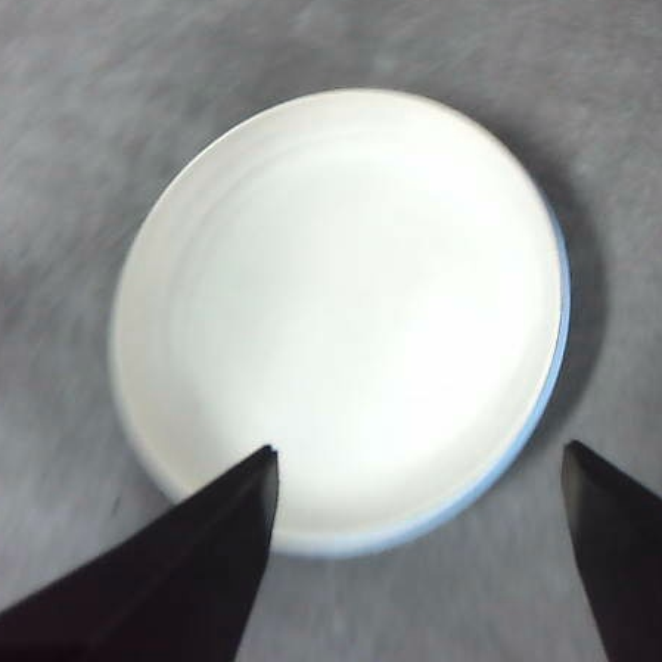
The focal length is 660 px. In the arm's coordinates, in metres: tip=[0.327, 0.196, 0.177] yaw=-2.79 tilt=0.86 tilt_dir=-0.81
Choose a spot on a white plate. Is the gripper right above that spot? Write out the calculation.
White plate: pixel (344, 286)
Spot straight below the gripper: (581, 528)
Error right in the image ≈ -0.096 m
Error up in the image ≈ 0.108 m
Image right, in the arm's axes = (cos(yaw), sin(yaw)) = (cos(-2.79), sin(-2.79)) = (-0.939, -0.344)
Image up, in the arm's axes = (-sin(yaw), cos(yaw)) = (0.344, -0.939)
Move = error right × image right + error up × image up = -0.096 × (-0.939, -0.344) + 0.108 × (0.344, -0.939) = (0.127, -0.068) m
New position = tip + move = (0.327, 0.196) + (0.127, -0.068) = (0.454, 0.128) m
Length of the move = √(0.127² + (-0.068)²) = 0.144 m
Lined up (within 0.02 m)? 0.144 ≥ 0.02, so no
